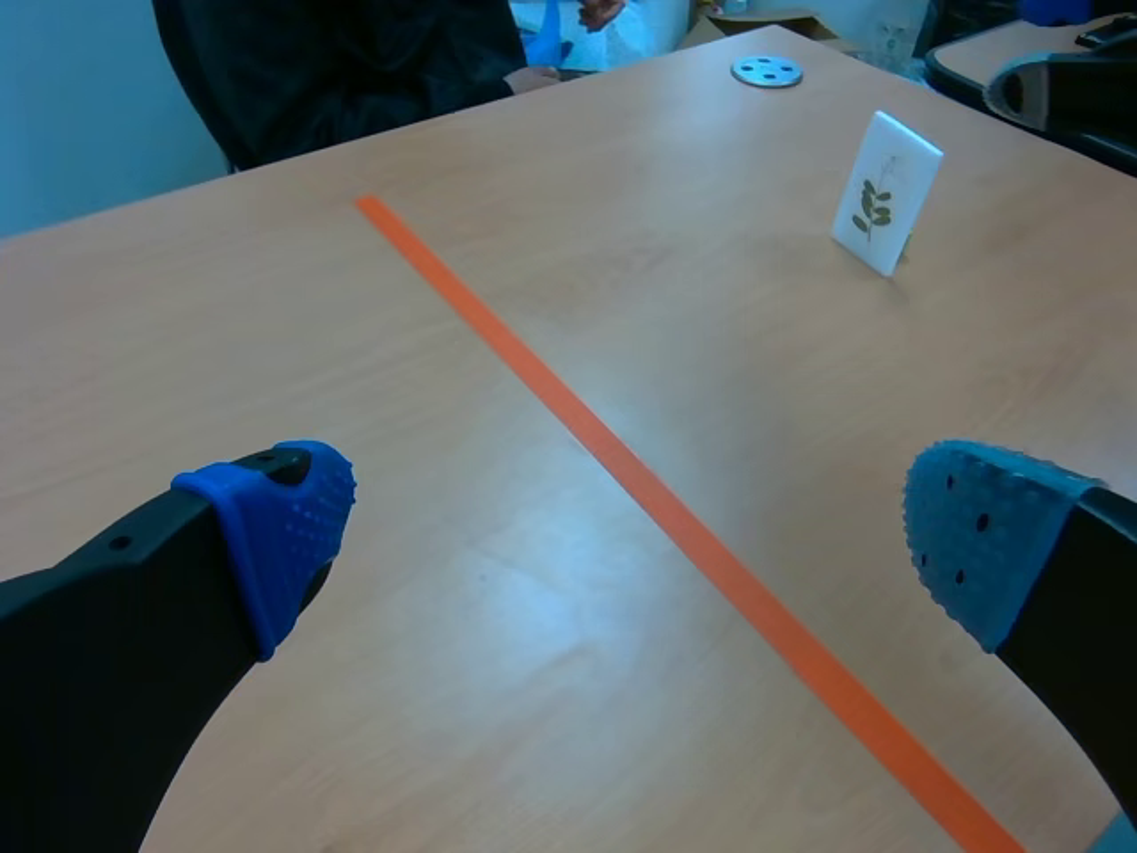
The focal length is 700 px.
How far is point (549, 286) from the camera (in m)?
0.47
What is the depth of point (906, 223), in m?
0.47
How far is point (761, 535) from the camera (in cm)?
35.4
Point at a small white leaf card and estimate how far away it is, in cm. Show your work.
Location: (887, 194)
Endpoints: (856, 256), (911, 129)
Span in the image = sqrt((911 - 856)**2 + (256 - 129)**2) = 138 px
Physical span ~ 8.9 cm
Distance = focal length * physical span / span in the image = 700 * 8.9 / 138 = 45.1 cm
